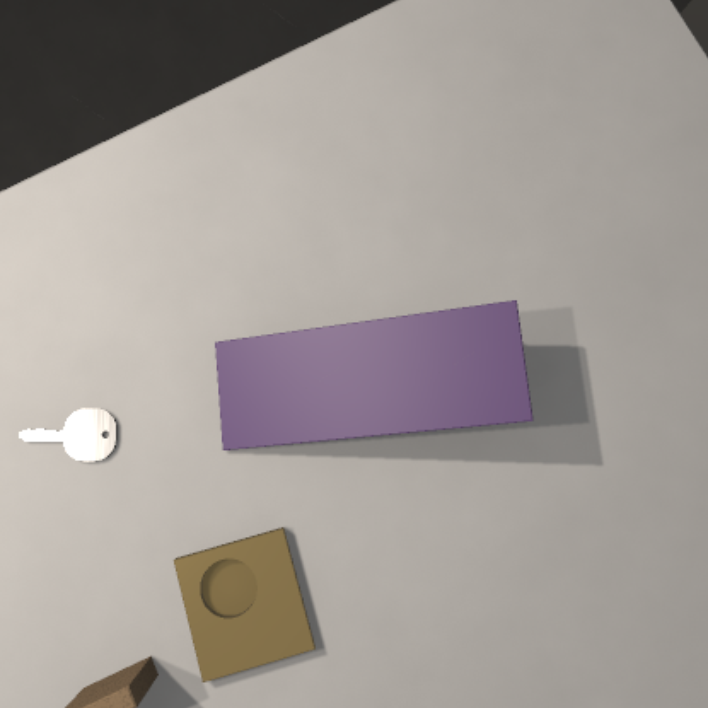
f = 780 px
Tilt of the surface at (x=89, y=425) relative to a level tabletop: 0 deg
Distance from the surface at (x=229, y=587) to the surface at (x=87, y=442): 4 inches
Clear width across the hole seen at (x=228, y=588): 1 inch
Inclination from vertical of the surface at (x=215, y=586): 90 deg
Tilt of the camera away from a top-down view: 7 deg
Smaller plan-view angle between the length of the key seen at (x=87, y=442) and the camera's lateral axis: 0 deg
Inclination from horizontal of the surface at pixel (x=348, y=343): 18 deg
